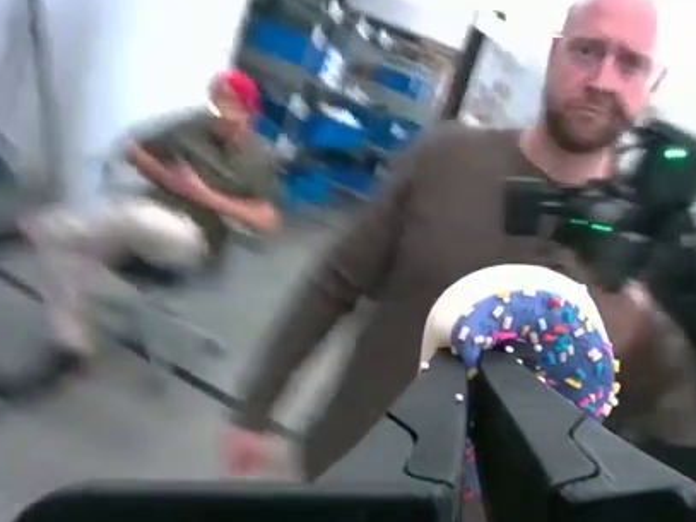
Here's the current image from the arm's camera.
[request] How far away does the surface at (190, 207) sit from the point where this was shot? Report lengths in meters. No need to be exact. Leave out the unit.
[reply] 2.01
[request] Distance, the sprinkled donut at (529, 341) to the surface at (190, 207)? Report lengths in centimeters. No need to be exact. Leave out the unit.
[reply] 200
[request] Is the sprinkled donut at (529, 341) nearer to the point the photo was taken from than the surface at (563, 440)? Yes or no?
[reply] no
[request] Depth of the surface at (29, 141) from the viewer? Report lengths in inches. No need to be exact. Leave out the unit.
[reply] 92
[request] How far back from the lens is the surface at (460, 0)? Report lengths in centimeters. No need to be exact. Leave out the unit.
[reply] 304
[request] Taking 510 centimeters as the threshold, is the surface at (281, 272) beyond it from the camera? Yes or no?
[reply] no
